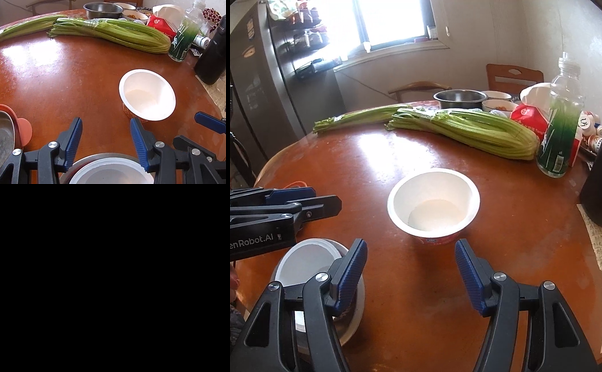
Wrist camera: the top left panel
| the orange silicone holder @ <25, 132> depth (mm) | 154 |
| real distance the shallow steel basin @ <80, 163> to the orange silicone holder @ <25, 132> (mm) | 99 |
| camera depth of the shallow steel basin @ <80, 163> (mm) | 141 |
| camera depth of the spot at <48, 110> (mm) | 221 |
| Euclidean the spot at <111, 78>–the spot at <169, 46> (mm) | 224 |
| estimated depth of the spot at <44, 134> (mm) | 192 |
